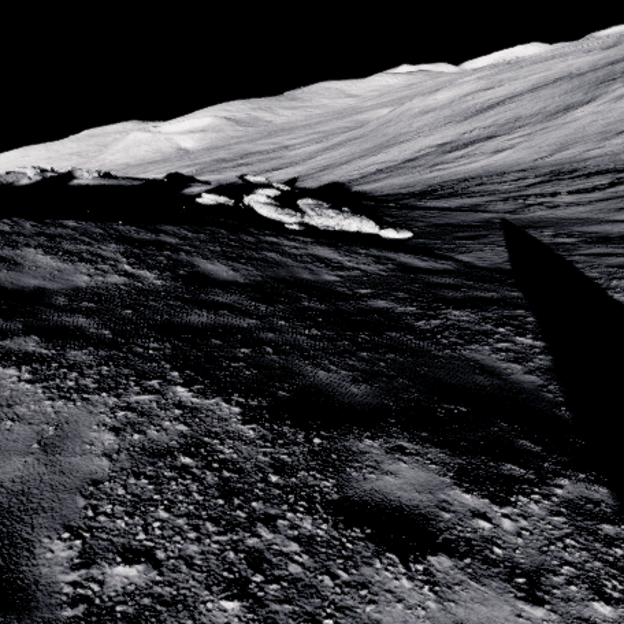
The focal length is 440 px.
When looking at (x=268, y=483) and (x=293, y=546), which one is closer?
(x=293, y=546)

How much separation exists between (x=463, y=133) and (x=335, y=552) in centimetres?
4790

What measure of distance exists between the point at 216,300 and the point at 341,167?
5029 cm

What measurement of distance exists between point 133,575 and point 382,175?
132ft

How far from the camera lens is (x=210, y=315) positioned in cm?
567

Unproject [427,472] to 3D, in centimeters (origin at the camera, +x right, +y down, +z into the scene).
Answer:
(82, 116, 318)

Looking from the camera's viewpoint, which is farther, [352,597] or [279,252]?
[279,252]

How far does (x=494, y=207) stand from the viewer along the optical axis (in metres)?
17.9

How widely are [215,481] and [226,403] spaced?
89 centimetres

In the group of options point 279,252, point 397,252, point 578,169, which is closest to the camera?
point 279,252

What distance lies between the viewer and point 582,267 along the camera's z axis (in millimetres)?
8996

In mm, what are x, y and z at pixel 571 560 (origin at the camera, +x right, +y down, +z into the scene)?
(1504, 1457, 2638)

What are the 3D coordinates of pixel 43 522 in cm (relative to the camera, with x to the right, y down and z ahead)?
(-160, 125, 245)

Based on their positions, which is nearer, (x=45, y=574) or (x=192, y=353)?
(x=45, y=574)

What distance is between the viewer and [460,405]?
4153 millimetres

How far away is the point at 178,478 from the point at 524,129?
4052cm

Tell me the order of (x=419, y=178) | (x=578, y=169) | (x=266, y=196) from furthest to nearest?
(x=419, y=178) → (x=578, y=169) → (x=266, y=196)

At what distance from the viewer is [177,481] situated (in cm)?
285

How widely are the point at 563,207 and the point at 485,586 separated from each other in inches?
645

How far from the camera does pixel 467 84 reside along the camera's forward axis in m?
76.3

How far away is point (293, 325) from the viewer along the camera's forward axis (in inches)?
224

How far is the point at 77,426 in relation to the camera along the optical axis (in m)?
3.23

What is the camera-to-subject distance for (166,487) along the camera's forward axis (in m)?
2.79
